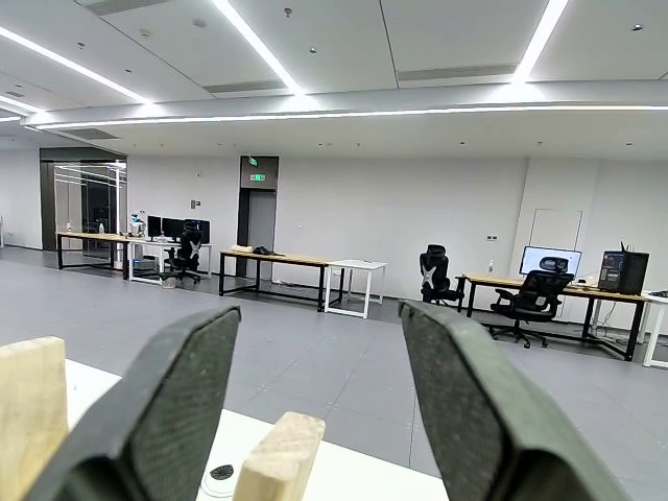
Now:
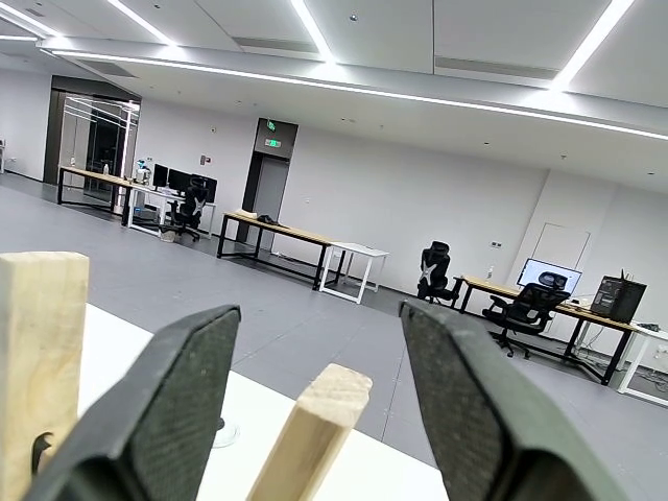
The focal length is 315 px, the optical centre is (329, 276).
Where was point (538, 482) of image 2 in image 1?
on the gripper
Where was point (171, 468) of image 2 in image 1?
on the gripper
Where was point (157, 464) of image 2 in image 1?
on the gripper
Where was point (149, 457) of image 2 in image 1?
on the gripper
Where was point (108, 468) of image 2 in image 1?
on the gripper
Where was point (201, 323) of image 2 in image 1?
on the gripper
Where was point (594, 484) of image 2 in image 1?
on the gripper
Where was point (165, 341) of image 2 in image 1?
on the gripper
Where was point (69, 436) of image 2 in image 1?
on the gripper
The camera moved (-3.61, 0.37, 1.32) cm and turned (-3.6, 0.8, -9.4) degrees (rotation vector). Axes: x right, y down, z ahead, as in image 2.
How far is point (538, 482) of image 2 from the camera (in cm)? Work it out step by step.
Same point in image 1: it moves with the camera, so can't triangulate
Depth ≈ 5.0 cm
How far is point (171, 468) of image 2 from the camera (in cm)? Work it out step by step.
Same point in image 1: it moves with the camera, so can't triangulate
Depth ≈ 6.1 cm
